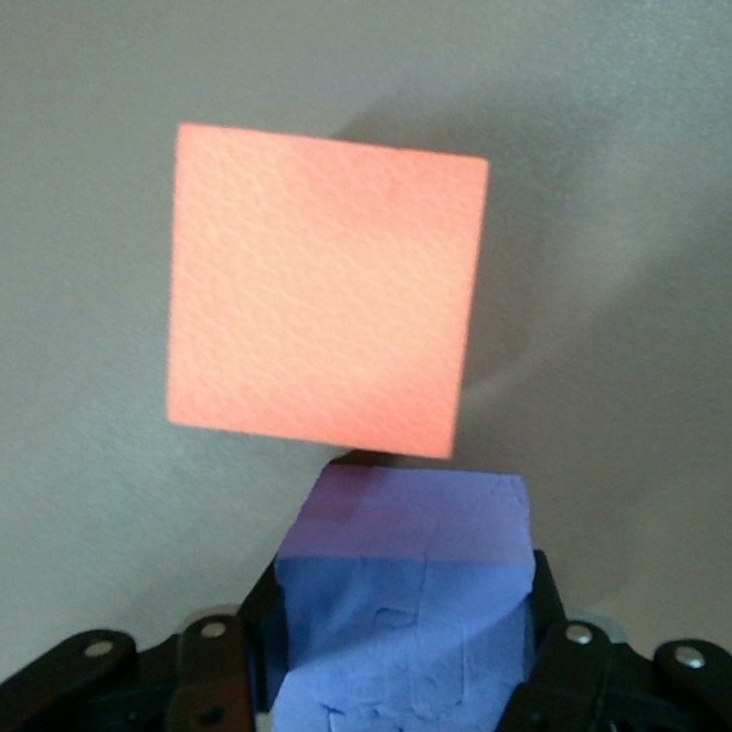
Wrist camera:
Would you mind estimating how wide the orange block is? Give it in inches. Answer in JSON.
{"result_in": 2.3}
